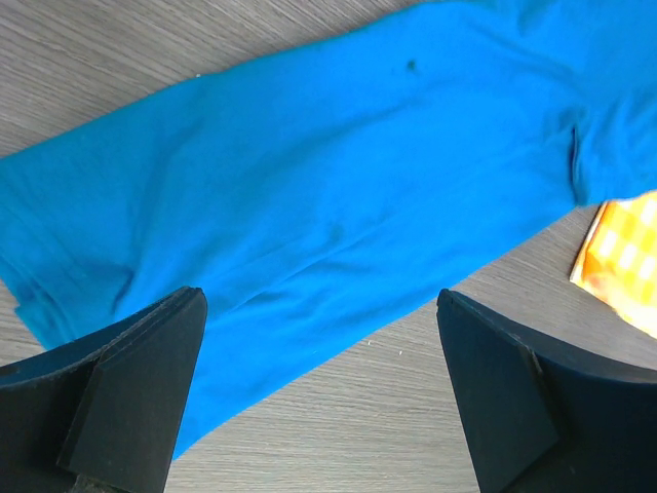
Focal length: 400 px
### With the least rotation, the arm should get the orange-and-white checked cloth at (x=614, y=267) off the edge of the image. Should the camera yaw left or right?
left

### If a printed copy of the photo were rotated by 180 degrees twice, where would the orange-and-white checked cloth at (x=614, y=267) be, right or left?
right

